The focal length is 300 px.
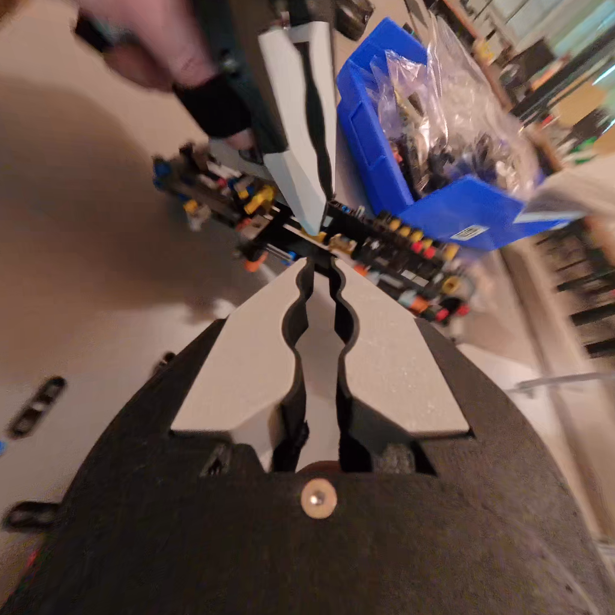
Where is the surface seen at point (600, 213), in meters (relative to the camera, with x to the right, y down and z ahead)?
(0.214, -0.070, 0.205)

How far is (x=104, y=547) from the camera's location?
4.8 centimetres

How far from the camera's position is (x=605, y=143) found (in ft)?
5.015

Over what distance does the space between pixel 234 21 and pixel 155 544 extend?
135 mm

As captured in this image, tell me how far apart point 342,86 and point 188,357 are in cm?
37.3

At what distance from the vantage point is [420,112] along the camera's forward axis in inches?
12.14

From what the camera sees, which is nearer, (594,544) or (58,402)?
(594,544)

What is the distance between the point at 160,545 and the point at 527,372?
0.429 metres

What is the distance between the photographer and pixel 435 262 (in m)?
0.161

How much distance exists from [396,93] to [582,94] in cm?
238.2

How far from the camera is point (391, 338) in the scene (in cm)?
8.7

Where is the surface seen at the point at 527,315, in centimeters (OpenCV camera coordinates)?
(33.4, 0.7, 44.0)

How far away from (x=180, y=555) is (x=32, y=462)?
0.410ft

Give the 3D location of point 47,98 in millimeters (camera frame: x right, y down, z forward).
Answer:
(-156, -128, 182)

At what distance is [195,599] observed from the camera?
43 mm

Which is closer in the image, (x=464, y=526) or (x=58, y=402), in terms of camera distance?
(x=464, y=526)

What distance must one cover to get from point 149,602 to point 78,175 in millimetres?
209

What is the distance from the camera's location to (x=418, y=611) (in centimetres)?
4.1

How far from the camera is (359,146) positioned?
310mm

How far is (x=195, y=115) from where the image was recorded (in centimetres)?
13.1
